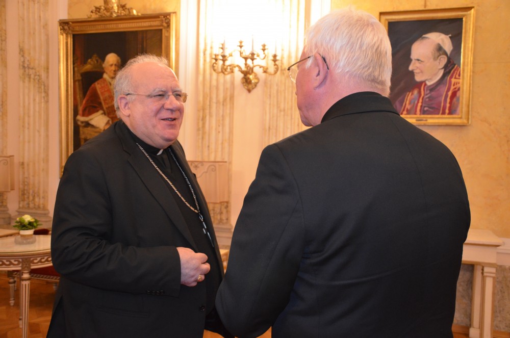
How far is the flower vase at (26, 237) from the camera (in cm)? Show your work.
Edges: (14, 238), (35, 238)
Physical size ≈ 22.3 cm
Size in pixels = 35 - 14 = 21 px
Focal length ≈ 450 px
Depth = focal length × physical size / size in pixels = 450 × 22.3 / 21 = 477.9 cm
